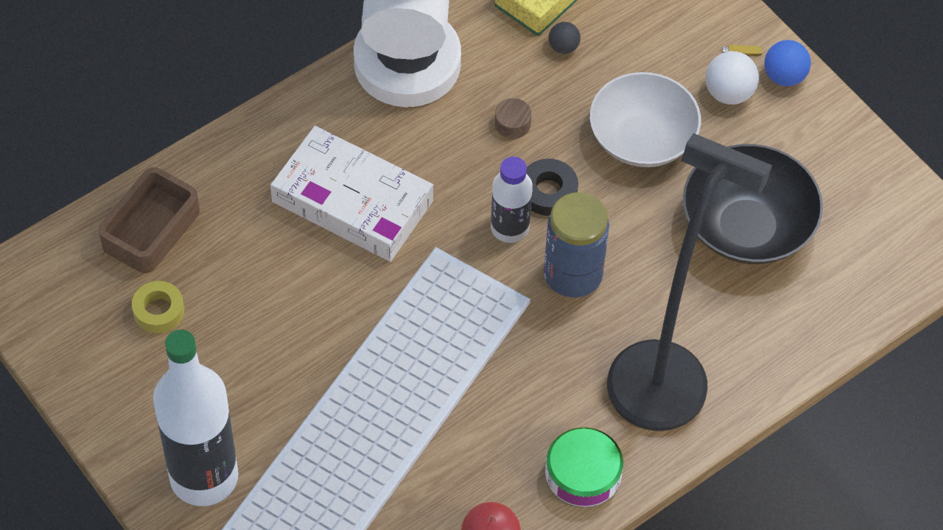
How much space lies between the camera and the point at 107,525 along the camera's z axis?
3361 mm

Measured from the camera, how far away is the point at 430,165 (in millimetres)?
2843

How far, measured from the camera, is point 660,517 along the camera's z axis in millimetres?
3383

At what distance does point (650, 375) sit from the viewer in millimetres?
2680

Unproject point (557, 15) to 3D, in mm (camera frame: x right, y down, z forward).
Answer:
(107, -311, 2953)

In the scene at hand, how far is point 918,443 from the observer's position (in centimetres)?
345.1

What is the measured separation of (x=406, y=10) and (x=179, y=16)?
1.168 metres

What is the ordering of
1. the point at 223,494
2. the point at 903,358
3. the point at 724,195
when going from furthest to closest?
the point at 903,358 > the point at 724,195 > the point at 223,494

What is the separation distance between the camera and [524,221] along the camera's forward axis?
2.758 meters

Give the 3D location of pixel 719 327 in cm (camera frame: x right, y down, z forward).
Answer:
(28.7, 7.3, 273.4)

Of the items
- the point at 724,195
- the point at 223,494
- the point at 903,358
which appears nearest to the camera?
the point at 223,494

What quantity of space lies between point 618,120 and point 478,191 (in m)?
0.199

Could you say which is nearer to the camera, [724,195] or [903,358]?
[724,195]

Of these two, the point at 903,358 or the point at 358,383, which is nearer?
the point at 358,383

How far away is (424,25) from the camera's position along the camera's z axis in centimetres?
275.8

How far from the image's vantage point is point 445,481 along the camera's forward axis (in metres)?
2.626

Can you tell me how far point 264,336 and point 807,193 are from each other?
25.99 inches

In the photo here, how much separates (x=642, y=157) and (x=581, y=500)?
472 millimetres

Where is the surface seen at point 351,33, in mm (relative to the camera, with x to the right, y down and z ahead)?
(-194, -374, 3818)

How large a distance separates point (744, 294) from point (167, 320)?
2.193 feet

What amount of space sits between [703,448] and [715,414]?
4.6cm

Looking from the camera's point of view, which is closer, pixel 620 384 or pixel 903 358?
pixel 620 384

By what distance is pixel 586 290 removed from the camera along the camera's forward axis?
107.72 inches
